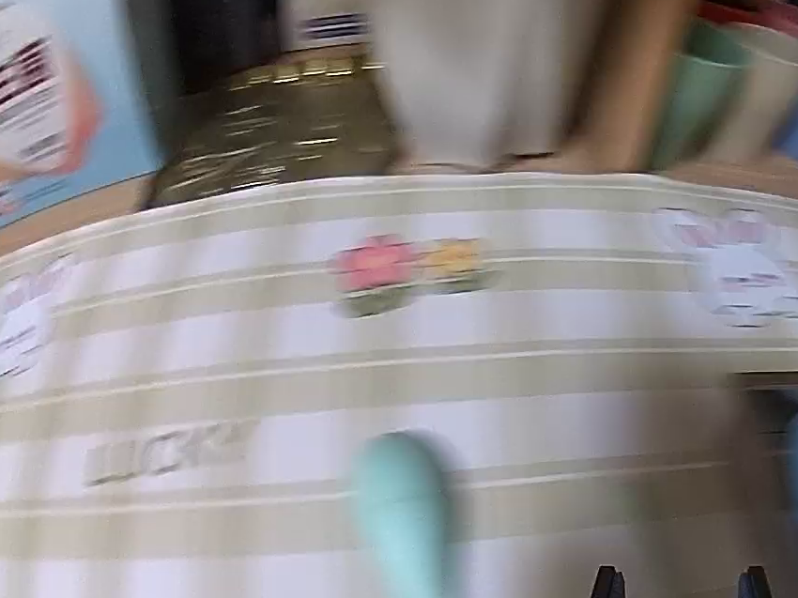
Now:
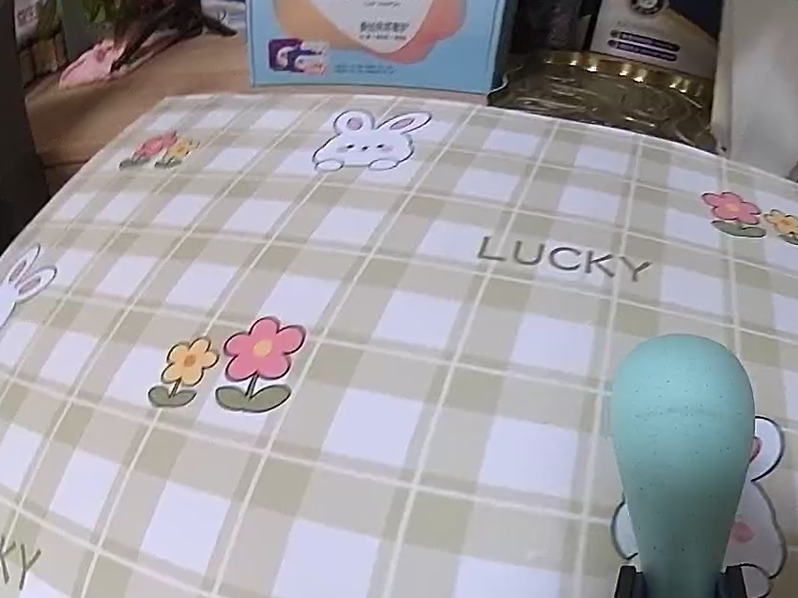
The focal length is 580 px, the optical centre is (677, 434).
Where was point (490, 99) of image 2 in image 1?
[154, 180]
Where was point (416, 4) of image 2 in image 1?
[59, 109]
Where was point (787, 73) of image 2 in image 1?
[429, 40]
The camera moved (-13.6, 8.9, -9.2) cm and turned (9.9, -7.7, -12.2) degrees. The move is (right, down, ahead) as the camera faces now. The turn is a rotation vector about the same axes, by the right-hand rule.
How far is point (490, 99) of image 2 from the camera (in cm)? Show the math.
Same point in image 1: (154, 180)
Lens distortion: too large to triangulate
Depth by eye: about 42.8 cm
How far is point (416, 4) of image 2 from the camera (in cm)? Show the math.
Same point in image 1: (59, 109)
Lens distortion: too large to triangulate
Depth by eye: about 35.9 cm
